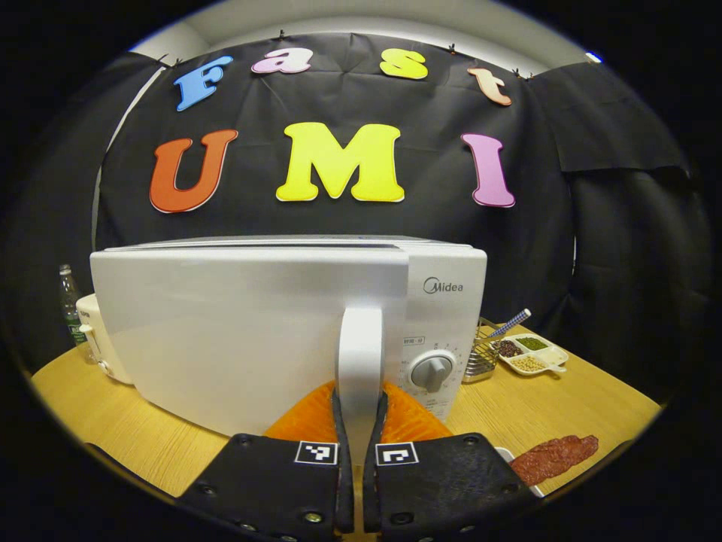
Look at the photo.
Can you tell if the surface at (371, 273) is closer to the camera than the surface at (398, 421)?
no
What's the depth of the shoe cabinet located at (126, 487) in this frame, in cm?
I can't spot any shoe cabinet.
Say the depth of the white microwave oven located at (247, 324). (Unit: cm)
Estimated at 12.8 cm.
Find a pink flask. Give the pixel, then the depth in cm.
This photo doesn't show any pink flask.
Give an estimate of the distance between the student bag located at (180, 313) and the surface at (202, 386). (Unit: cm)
I can't spot any student bag.
